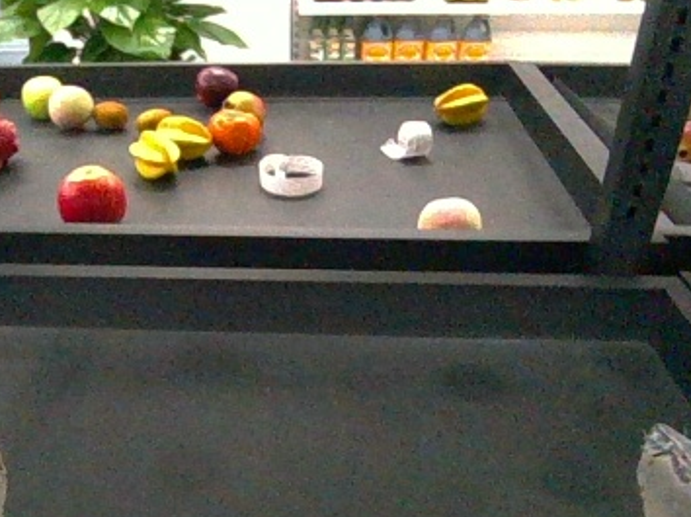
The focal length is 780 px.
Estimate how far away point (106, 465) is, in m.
0.69
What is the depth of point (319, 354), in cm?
81.9
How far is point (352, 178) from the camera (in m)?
1.18
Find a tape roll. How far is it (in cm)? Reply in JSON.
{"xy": [289, 174], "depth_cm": 115.4}
